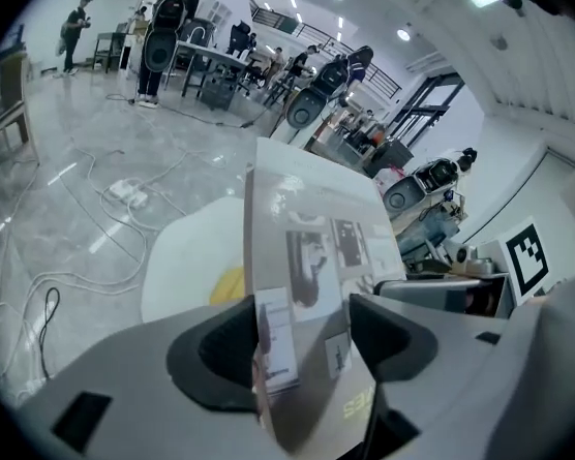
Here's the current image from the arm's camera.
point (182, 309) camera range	33.6 centimetres
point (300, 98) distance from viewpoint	124.5 centimetres
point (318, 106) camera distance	125.0 centimetres
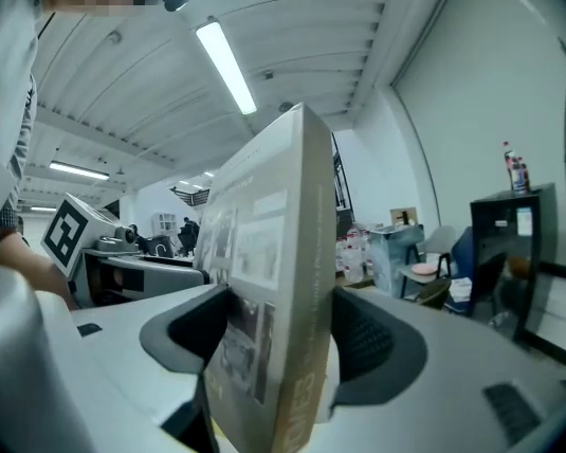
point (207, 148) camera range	272.8 centimetres
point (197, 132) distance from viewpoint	216.9 centimetres
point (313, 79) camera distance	156.4 centimetres
